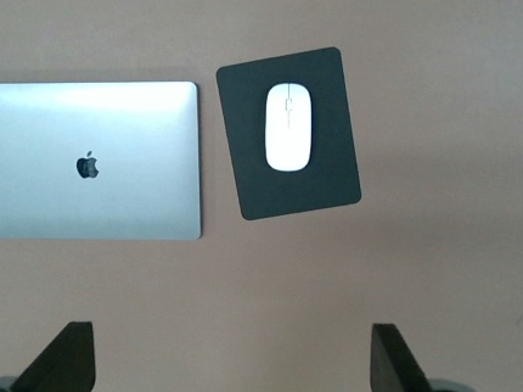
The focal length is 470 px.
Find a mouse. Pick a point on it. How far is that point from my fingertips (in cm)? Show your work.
Where the fingertips would meet: pixel (232, 348), depth ≈ 16.4 cm
Mouse: pixel (288, 102), depth ≈ 59.0 cm
Forward = object depth - fingertip depth = 59.0 - 16.4 = 42.6 cm
Right of the fingertips ≈ 4.4 cm
Down from the fingertips ≈ -14.6 cm
Total distance = sqrt(forward^2 + right^2 + down^2) = sqrt(42.6^2 + 4.4^2 + (-14.6)^2) = 45.2 cm
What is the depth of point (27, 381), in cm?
11.6
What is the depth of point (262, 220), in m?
0.635
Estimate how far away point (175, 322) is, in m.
0.658
